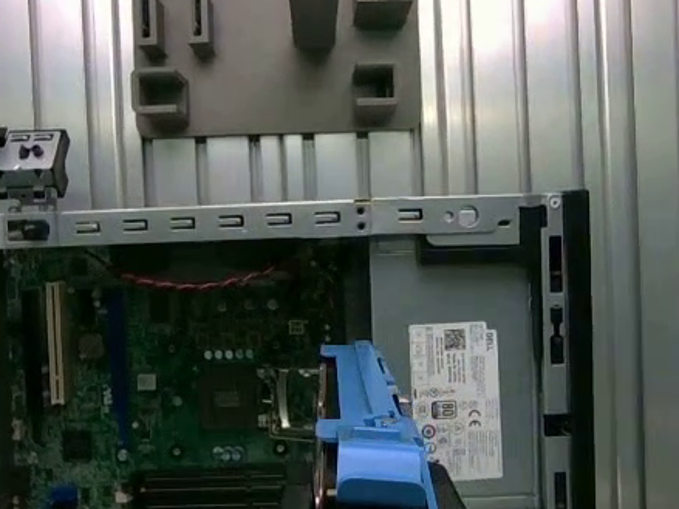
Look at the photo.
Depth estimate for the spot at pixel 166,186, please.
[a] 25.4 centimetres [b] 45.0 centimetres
[b]
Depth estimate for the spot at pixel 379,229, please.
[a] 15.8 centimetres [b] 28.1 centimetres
[b]
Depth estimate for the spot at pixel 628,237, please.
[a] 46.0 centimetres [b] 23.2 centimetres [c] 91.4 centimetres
[a]
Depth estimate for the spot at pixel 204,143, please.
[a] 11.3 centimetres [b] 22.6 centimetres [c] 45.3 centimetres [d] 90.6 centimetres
[c]
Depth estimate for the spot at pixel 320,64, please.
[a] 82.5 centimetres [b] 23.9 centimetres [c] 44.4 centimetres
[c]
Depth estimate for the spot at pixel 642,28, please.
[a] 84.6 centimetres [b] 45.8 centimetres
[b]
